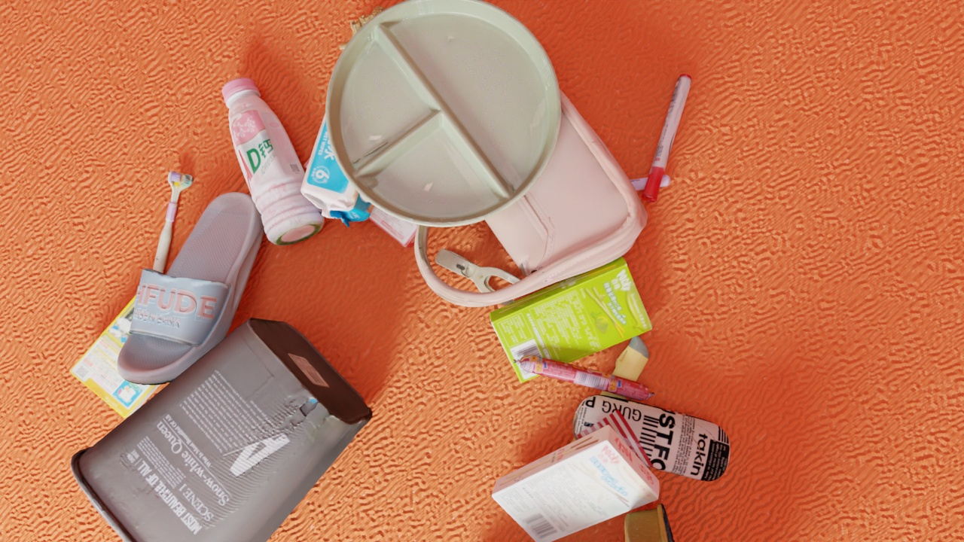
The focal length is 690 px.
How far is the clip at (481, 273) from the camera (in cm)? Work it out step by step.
Opposite edges: (435, 255), (513, 284)
True span ≈ 9.4 cm
Apparent span = √((513 − 435)² + (284 − 255)²) = 83 px
Distance = focal length × true span / apparent span = 690 × 9.4 / 83 = 78.1 cm
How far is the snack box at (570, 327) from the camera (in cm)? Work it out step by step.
Opposite edges: (502, 348), (638, 292)
True span ≈ 15.8 cm
Apparent span = √((638 − 502)² + (348 − 292)²) = 147 px
Distance = focal length × true span / apparent span = 690 × 15.8 / 147 = 74.2 cm
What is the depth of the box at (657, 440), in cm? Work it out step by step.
Opposite edges: (573, 418), (729, 458)
True span ≈ 17.2 cm
Apparent span = √((729 − 573)² + (458 − 418)²) = 161 px
Distance = focal length × true span / apparent span = 690 × 17.2 / 161 = 73.7 cm
